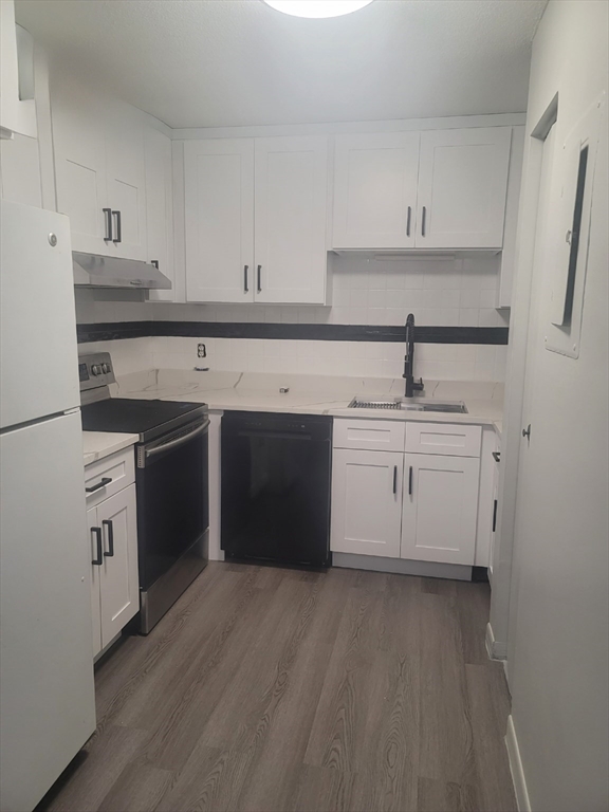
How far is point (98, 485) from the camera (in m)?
2.17
